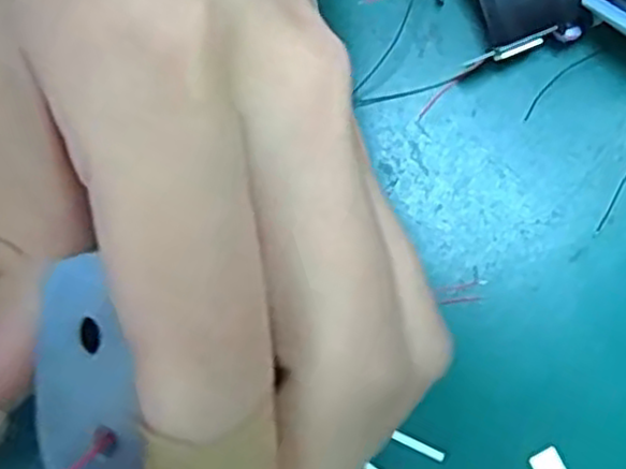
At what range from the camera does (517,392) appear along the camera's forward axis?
24.4 centimetres

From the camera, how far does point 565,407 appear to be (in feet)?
0.791

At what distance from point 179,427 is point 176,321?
12 millimetres

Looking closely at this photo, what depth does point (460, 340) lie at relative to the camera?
0.247 m

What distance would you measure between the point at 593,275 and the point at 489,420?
0.182 ft

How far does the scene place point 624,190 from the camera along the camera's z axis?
24.2cm

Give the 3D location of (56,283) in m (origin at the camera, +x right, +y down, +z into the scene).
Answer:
(-0.035, 0.006, 0.118)

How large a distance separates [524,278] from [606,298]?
0.087 feet

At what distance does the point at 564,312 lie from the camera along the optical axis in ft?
0.796

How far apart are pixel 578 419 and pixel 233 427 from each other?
170 mm

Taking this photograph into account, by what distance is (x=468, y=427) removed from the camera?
0.245 meters

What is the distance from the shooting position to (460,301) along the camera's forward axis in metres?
0.247

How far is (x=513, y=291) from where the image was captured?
24.6 cm

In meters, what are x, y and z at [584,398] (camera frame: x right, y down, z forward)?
(0.085, 0.051, 0.240)

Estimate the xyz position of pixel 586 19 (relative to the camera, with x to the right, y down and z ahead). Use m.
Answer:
(0.090, -0.070, 0.238)

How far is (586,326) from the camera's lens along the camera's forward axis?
0.241 m
